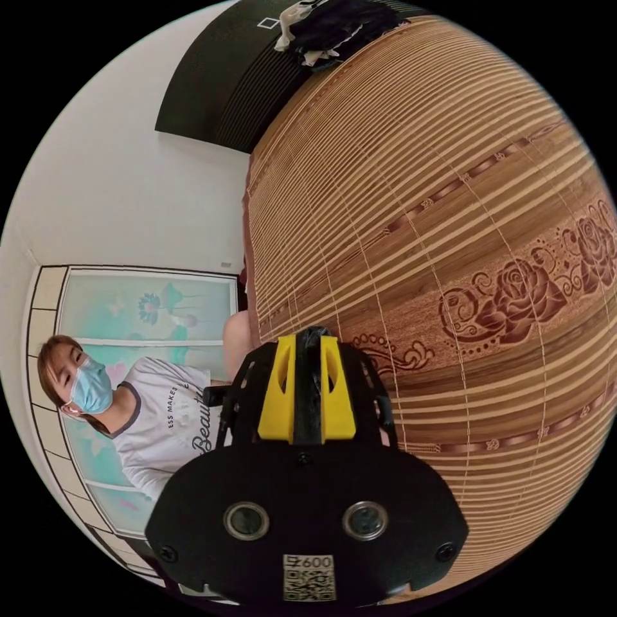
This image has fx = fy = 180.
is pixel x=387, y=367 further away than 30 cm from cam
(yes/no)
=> no
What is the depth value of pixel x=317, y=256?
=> 35.1 cm
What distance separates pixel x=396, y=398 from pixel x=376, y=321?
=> 11.0 cm
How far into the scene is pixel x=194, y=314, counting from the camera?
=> 221.2 cm
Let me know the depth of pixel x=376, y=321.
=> 24.6 cm
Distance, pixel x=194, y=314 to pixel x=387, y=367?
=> 262.1 cm
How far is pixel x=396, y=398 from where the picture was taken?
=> 21.1 cm
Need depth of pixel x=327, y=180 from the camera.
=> 32.5 cm
